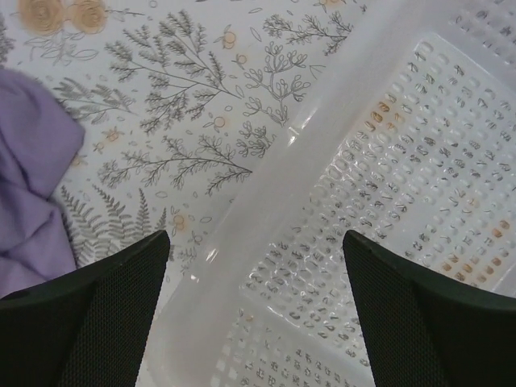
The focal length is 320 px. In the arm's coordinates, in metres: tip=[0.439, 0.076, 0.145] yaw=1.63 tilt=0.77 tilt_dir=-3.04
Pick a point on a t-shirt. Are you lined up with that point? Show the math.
T-shirt: pixel (29, 185)
Going straight down, the gripper lands at: (264, 203)
Gap right in the picture ≈ -0.199 m
Gap up in the picture ≈ 0.017 m
Picture right, in the arm's axes = (cos(yaw), sin(yaw)) = (cos(1.63), sin(1.63)) = (-0.059, 0.998)
Picture up, in the arm's axes = (-sin(yaw), cos(yaw)) = (-0.998, -0.059)
Move = gap right × picture right + gap up × picture up = -0.199 × (-0.059, 0.998) + 0.017 × (-0.998, -0.059) = (-0.005, -0.200) m
New position = tip + move = (0.439, 0.076) + (-0.005, -0.200) = (0.434, -0.124) m
Length of the move = √((-0.005)² + (-0.200)²) = 0.200 m
Lined up (within 0.02 m)? 0.200 ≥ 0.02, so no
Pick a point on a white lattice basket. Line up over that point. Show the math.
White lattice basket: pixel (387, 185)
Going straight down, the gripper lands at: (264, 203)
Gap right in the picture ≈ 0.105 m
Gap up in the picture ≈ 0.017 m
Picture right, in the arm's axes = (cos(yaw), sin(yaw)) = (cos(1.63), sin(1.63)) = (-0.059, 0.998)
Picture up, in the arm's axes = (-sin(yaw), cos(yaw)) = (-0.998, -0.059)
Move = gap right × picture right + gap up × picture up = 0.105 × (-0.059, 0.998) + 0.017 × (-0.998, -0.059) = (-0.023, 0.104) m
New position = tip + move = (0.439, 0.076) + (-0.023, 0.104) = (0.416, 0.180) m
Length of the move = √((-0.023)² + 0.104²) = 0.107 m
Already lined up (within 0.02 m)? 0.107 ≥ 0.02, so no
